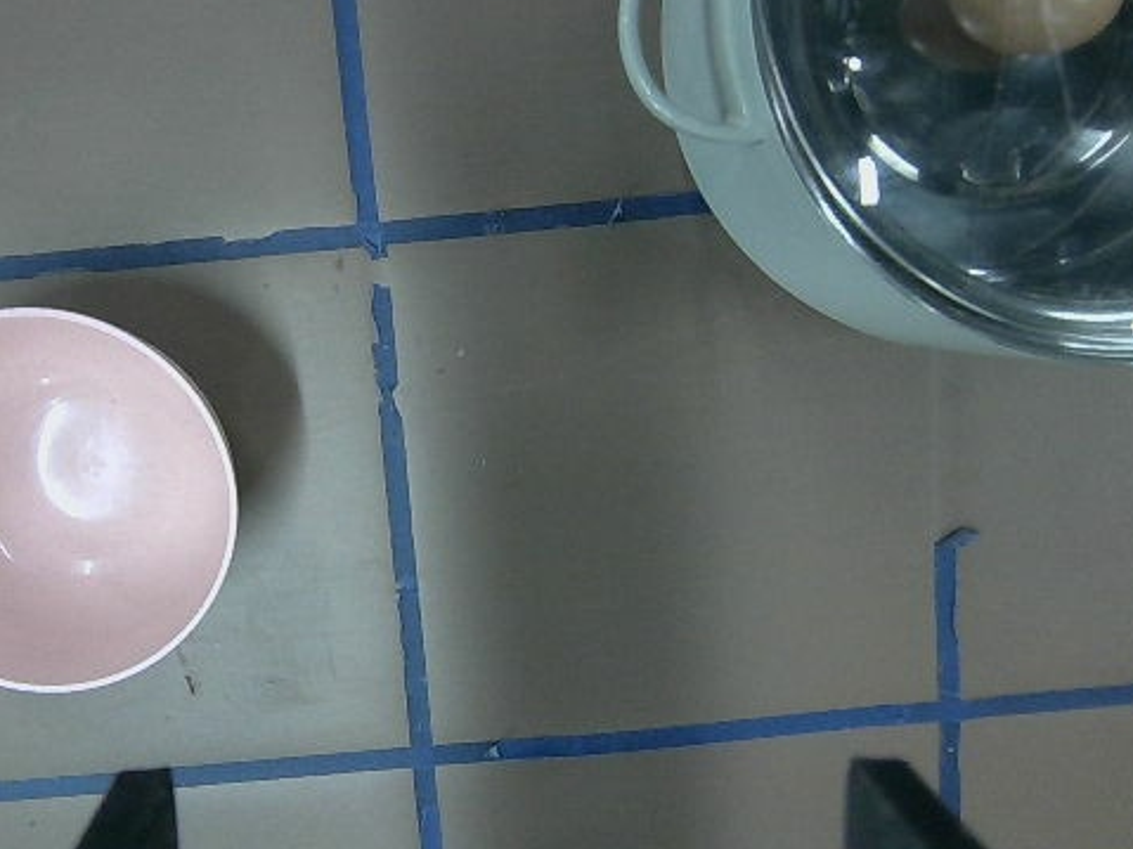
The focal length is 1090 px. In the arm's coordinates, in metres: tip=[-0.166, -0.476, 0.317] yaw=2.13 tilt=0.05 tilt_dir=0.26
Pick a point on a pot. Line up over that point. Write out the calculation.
Pot: at (769, 232)
Going straight down, the gripper lands at: (457, 423)
Error right in the picture: about 0.105 m
Error up in the picture: about 0.081 m
Picture right, in the arm's axes = (cos(yaw), sin(yaw)) = (cos(2.13), sin(2.13)) = (-0.531, 0.848)
Picture up, in the arm's axes = (-sin(yaw), cos(yaw)) = (-0.848, -0.531)
Move = error right * picture right + error up * picture up = 0.105 * (-0.531, 0.848) + 0.081 * (-0.848, -0.531) = (-0.124, 0.046) m
Target = tip + move = (-0.166, -0.476) + (-0.124, 0.046) = (-0.290, -0.430) m
Length of the move = sqrt((-0.124)^2 + 0.046^2) = 0.132 m
Already lined up (within 0.02 m)? 0.132 >= 0.02, so no
